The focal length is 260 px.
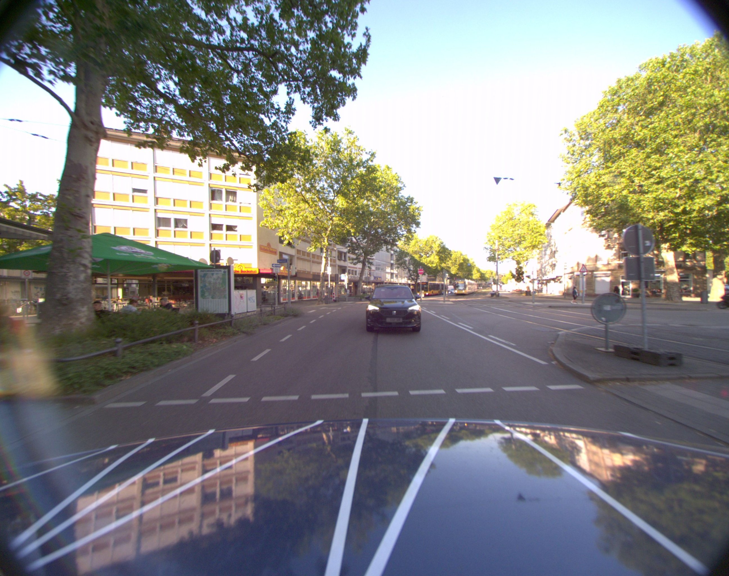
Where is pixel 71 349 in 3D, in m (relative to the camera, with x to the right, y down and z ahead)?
(-5.46, 1.09, 4.74)

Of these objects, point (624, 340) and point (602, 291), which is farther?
point (602, 291)

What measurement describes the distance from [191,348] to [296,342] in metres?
2.63

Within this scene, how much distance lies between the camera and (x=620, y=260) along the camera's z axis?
34269 mm

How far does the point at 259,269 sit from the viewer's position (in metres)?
23.6

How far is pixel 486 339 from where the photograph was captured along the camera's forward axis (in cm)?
822

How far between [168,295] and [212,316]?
22.8 metres

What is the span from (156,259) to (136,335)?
3.72 m

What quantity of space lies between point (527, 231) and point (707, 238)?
2380 centimetres

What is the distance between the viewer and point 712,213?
19564 mm

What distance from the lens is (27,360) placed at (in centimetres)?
401

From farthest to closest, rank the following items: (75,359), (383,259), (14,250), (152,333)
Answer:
(383,259)
(14,250)
(152,333)
(75,359)

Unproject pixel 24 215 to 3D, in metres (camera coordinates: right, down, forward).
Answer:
(-27.69, -6.08, 20.77)

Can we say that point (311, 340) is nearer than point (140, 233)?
Yes

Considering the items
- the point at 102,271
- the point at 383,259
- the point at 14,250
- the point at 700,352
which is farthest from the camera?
the point at 383,259

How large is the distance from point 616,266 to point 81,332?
162 feet

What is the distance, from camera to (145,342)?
17.7ft

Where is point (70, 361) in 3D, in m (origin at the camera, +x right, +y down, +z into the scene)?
(-4.90, 1.17, 4.25)

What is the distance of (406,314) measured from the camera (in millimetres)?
8514

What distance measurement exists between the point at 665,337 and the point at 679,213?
20403 millimetres

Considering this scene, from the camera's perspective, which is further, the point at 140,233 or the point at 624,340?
the point at 140,233

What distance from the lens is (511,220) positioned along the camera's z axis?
5061cm

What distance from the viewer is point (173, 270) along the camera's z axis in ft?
31.0
